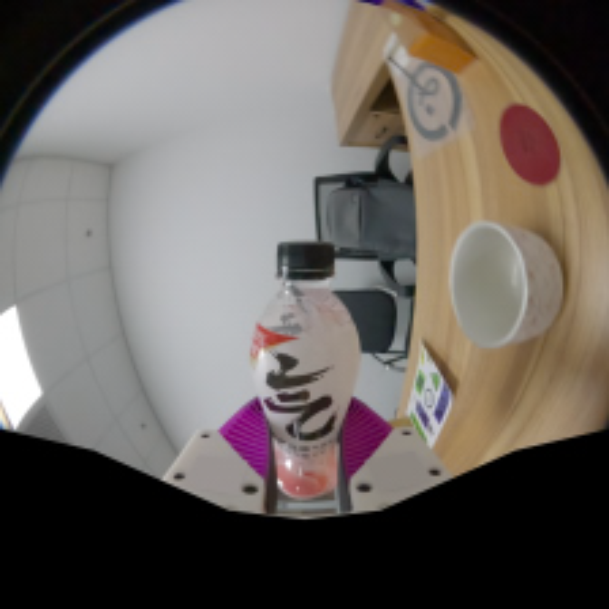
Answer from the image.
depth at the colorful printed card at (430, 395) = 36.3 cm.
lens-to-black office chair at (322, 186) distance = 105.8 cm.
